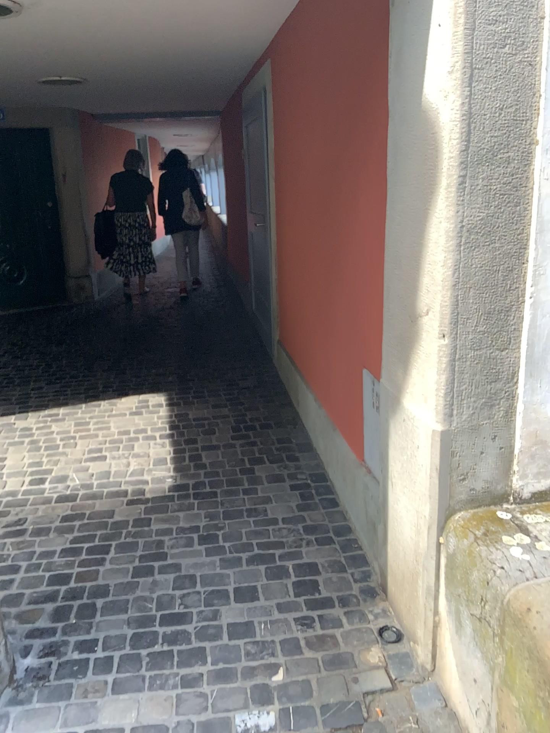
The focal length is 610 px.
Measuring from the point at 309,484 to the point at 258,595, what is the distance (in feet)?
2.70

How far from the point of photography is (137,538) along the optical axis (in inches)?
99.1

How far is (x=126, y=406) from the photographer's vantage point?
392 cm

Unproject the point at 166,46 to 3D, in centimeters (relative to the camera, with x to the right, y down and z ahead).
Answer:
(-65, -188, 370)

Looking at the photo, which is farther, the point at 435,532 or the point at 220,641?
the point at 220,641

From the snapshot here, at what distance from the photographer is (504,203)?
1442mm

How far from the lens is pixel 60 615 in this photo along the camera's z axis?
210 centimetres

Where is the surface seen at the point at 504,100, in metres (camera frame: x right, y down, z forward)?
(0.52, -0.58, 1.38)

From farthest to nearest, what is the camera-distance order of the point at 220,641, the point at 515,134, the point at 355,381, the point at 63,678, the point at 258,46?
1. the point at 258,46
2. the point at 355,381
3. the point at 220,641
4. the point at 63,678
5. the point at 515,134

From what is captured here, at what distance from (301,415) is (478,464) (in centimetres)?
203

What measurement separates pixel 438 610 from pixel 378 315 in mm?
945

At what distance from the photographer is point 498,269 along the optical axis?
1487 millimetres

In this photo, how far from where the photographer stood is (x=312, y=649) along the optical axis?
1.94 m

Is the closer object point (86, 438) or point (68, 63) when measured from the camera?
point (86, 438)

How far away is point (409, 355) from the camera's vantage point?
1.72 metres

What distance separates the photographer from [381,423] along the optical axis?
7.08 feet

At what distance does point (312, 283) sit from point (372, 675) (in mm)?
1868

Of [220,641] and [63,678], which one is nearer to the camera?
[63,678]

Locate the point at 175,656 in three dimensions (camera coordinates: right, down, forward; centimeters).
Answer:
(-31, 93, 192)

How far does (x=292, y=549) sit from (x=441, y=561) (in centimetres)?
89

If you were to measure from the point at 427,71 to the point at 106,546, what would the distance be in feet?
6.68

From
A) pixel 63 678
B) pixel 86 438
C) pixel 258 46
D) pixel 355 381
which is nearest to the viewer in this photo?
pixel 63 678

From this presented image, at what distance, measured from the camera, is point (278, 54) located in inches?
141
